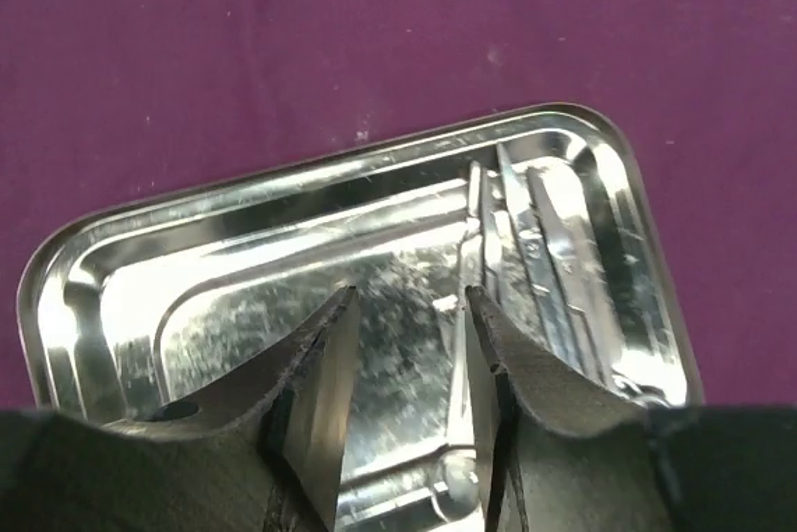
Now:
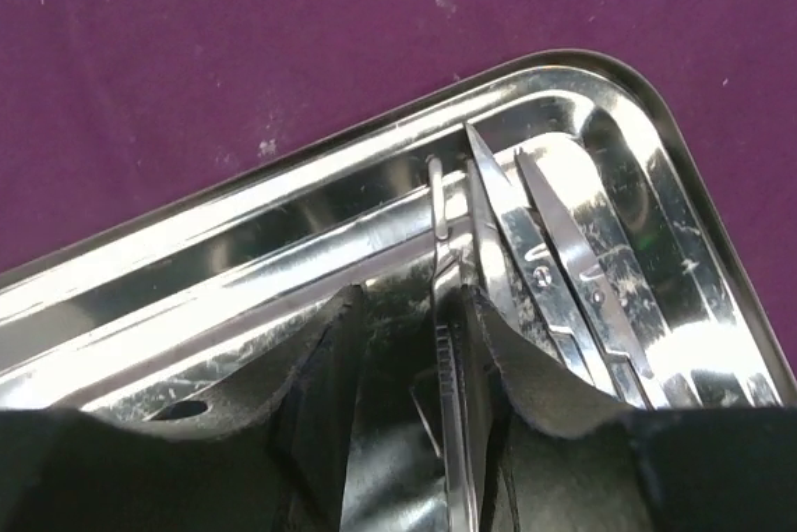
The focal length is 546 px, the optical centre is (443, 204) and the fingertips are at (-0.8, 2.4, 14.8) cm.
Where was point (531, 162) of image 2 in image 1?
[537, 175]
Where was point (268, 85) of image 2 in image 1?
[369, 94]
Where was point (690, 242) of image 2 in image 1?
[633, 243]
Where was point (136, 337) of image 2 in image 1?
[252, 249]
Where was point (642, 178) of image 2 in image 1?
[608, 196]
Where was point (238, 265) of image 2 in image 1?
[330, 212]
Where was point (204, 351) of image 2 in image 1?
[301, 266]
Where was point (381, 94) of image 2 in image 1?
[443, 112]
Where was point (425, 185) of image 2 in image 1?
[465, 177]
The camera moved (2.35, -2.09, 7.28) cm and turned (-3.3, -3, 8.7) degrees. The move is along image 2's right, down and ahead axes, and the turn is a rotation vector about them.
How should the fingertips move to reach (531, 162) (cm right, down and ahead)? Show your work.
Same point in image 1: (537, 175)
Lens distortion: small
Corrected for the turn = (537, 175) rotated by (3.3, 3, -8.7) degrees = (559, 127)
Shift in y = 127 - 162 = -35 px
Pixels from centre = 127 - 204 = -77 px
Depth = (focal length × move down - pixels from centre × move ahead) / shift = (546 × (-2.09) - (-77) × 7.28) / (-35) = (-1141.14 - (-560.56)) / (-35) = -580.58 / (-35) = 16.6 cm
Right of the camera = (x - centre x) × depth / focal length = (531 - 443) × 16.6 / 546 = 2.7 cm
Down from the camera = (y - centre y) × depth / focal length = (162 - 204) × 16.6 / 546 = -1.3 cm
Offset = (right, down, depth) - fingertips = (2.7, -1.3, 16.6) - (-0.8, 2.4, 14.8) = (3.5, -3.7, 1.8) cm
Between the fingers? no
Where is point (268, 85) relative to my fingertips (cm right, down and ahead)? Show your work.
Same point in image 1: (369, 94)
Lens distortion: small
Corrected for the turn = (369, 94) rotated by (3.3, 3, -8.7) degrees = (379, 72)
Shift in x = 379 - 268 = 111 px
Pixels from centre = 379 - 443 = -64 px
Depth = (focal length × move right - pixels from centre × move ahead) / shift = (546 × 2.35 - (-64) × 7.28) / 111 = (1283.1 - (-465.92)) / 111 = 1749.02 / 111 = 15.8 cm
Right of the camera = (x - centre x) × depth / focal length = (268 - 443) × 15.8 / 546 = -5.1 cm
Down from the camera = (y - centre y) × depth / focal length = (85 - 204) × 15.8 / 546 = -3.4 cm
Offset = (right, down, depth) - fingertips = (-5.1, -3.4, 15.8) - (-0.8, 2.4, 14.8) = (-4.3, -5.8, 1.0) cm
Between the fingers? no
